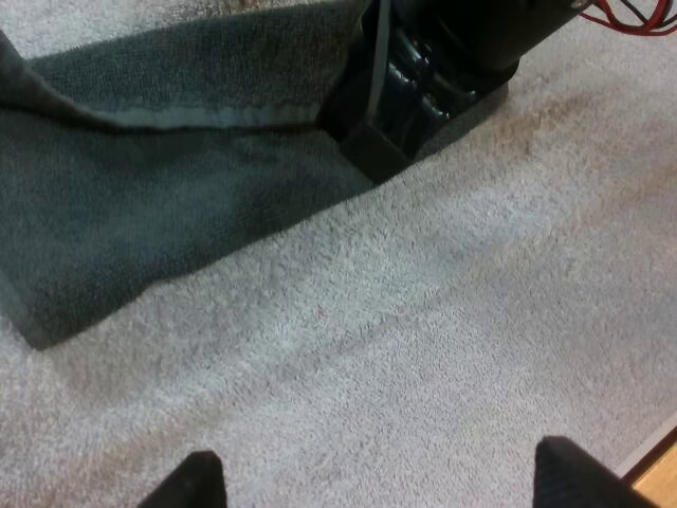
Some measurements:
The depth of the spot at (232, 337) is 30.0 centimetres.
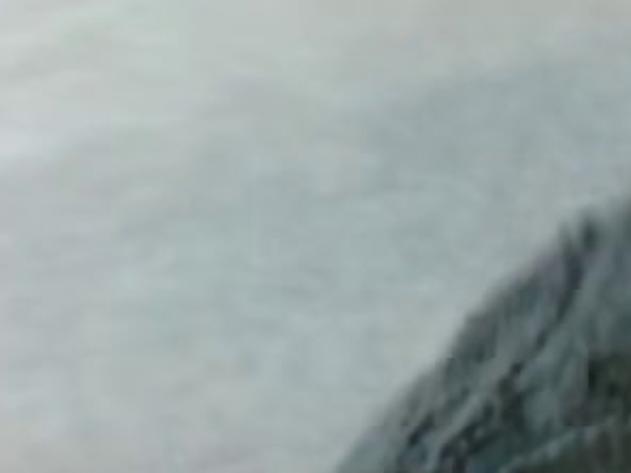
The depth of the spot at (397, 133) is 32.3 centimetres.
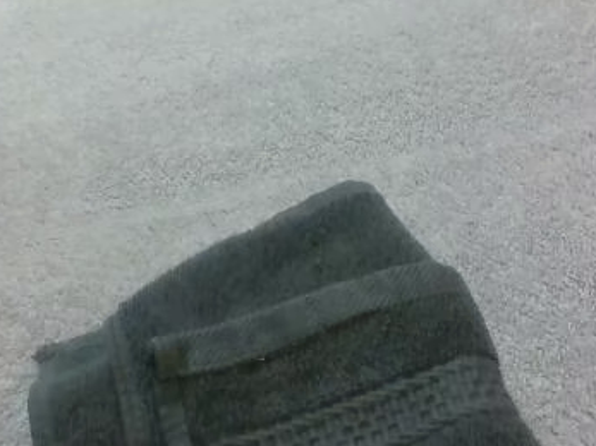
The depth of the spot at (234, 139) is 41.6 centimetres.
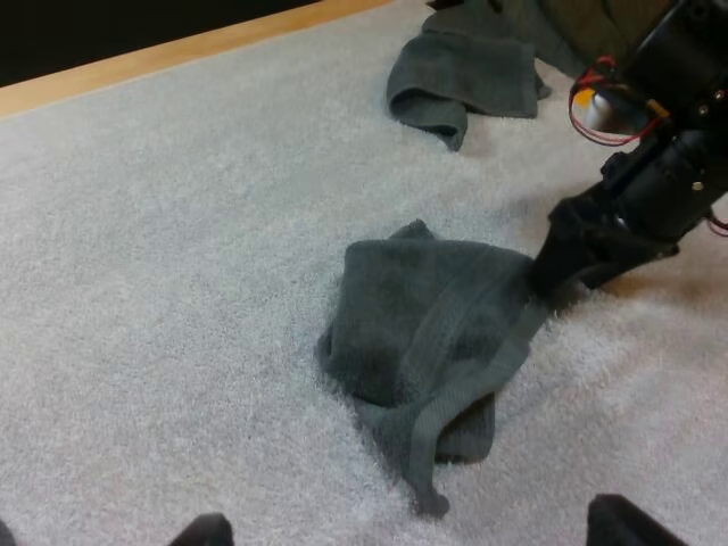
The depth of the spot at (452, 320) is 44.0 centimetres.
